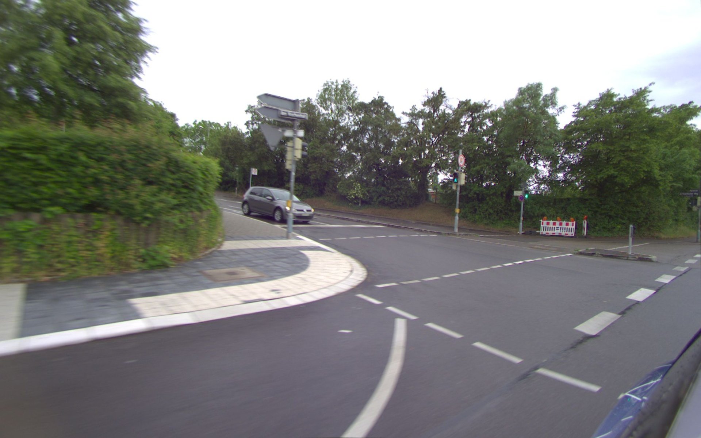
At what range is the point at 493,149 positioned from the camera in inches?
1110

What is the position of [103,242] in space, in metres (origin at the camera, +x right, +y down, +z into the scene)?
(-4.15, 0.46, 6.20)

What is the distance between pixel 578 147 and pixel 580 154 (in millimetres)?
3789

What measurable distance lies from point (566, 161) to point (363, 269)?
24.8 m

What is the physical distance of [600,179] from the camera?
29.0 m

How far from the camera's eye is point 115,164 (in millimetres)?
6432

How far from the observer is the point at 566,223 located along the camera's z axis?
2476cm

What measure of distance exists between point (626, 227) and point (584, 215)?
3070 millimetres

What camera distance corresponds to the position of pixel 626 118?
24.3 meters

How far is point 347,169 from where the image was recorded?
35.0 metres

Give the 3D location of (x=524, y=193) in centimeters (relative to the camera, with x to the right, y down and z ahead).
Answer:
(1201, -134, 2433)

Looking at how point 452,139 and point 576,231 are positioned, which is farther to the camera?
point 452,139

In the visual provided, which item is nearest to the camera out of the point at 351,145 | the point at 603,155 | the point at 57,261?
the point at 57,261

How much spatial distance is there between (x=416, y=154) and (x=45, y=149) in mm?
26860

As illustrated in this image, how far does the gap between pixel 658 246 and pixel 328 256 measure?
18801mm

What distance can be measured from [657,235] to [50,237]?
3308 cm

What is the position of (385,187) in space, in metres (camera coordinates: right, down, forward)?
(3.43, -2.34, 31.67)

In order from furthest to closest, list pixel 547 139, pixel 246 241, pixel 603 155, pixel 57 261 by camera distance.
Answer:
pixel 603 155, pixel 547 139, pixel 246 241, pixel 57 261

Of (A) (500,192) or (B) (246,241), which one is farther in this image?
(A) (500,192)

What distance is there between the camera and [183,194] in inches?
313

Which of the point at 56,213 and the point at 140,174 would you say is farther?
the point at 140,174

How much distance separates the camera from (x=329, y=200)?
35095mm

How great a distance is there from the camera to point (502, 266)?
29.8 feet
